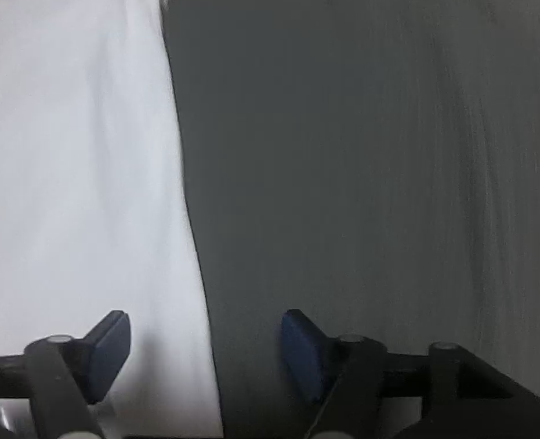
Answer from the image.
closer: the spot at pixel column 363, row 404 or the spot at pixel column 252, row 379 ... the spot at pixel column 363, row 404
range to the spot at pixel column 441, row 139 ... 19.8 cm
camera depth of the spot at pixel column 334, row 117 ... 21.7 cm
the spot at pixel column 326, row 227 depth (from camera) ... 19.6 cm
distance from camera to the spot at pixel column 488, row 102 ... 19.8 cm
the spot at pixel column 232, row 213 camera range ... 21.1 cm
